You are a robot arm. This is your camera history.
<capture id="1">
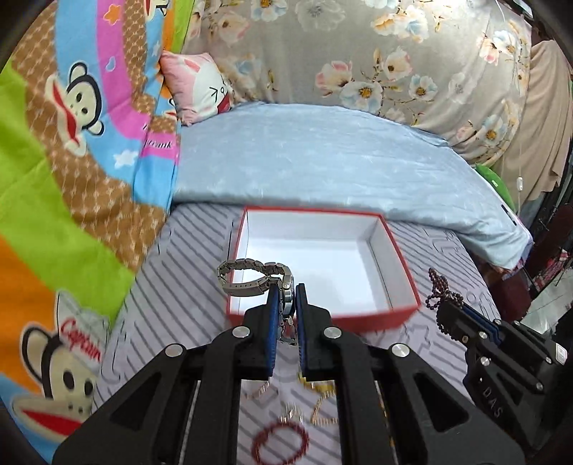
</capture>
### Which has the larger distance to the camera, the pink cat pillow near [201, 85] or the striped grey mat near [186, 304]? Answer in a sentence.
Of the pink cat pillow near [201, 85] and the striped grey mat near [186, 304], the more distant from the viewpoint is the pink cat pillow.

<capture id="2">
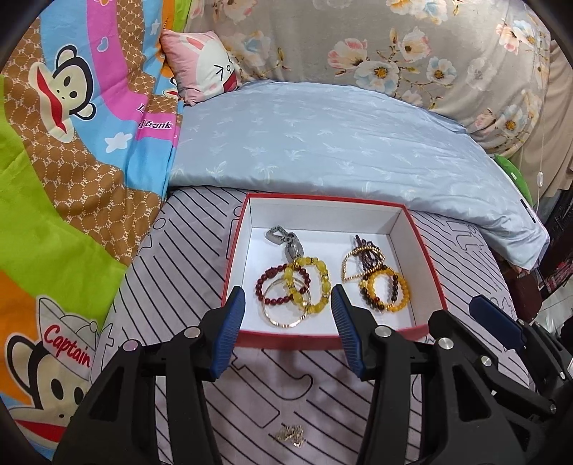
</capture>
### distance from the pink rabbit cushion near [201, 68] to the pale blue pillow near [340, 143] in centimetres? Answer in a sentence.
The pale blue pillow near [340, 143] lies at a distance from the pink rabbit cushion near [201, 68] of about 60.6 cm.

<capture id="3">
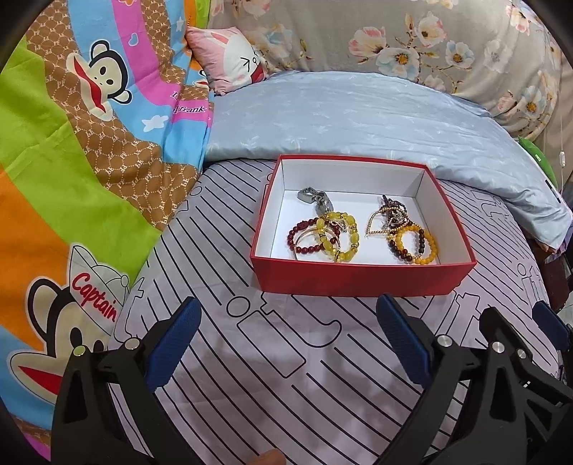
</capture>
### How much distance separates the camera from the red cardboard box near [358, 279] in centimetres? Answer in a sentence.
The distance between the lens and the red cardboard box near [358, 279] is 19.0 cm.

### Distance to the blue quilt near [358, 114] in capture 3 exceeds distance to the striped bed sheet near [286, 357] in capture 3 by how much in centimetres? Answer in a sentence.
The front-to-back separation from the striped bed sheet near [286, 357] in capture 3 back to the blue quilt near [358, 114] in capture 3 is 30.2 cm.

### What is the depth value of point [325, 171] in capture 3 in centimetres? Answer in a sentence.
Relative to the camera, point [325, 171] in capture 3 sits at a depth of 31.4 cm.

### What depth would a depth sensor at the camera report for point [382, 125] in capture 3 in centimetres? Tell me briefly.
The depth at point [382, 125] in capture 3 is 44.3 cm.

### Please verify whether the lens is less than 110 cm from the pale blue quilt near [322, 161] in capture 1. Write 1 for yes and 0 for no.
1

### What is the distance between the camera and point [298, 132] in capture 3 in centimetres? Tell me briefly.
The depth of point [298, 132] in capture 3 is 41.1 cm.

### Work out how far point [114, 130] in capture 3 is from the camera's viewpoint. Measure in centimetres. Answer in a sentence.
Seen from the camera, point [114, 130] in capture 3 lies at a depth of 27.2 cm.

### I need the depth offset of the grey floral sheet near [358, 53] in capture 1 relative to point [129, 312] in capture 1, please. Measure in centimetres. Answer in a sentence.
The depth gap between point [129, 312] in capture 1 and the farther grey floral sheet near [358, 53] in capture 1 is 49.4 cm.

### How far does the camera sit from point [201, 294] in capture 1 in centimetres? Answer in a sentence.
Point [201, 294] in capture 1 has a depth from the camera of 28.5 cm.

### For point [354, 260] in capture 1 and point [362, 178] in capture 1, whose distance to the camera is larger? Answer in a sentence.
When point [354, 260] in capture 1 and point [362, 178] in capture 1 are compared by camera distance, the farther is point [362, 178] in capture 1.

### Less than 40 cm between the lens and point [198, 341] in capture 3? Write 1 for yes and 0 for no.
1

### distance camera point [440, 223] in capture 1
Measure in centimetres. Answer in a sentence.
The camera sees point [440, 223] in capture 1 at a depth of 43.3 cm.

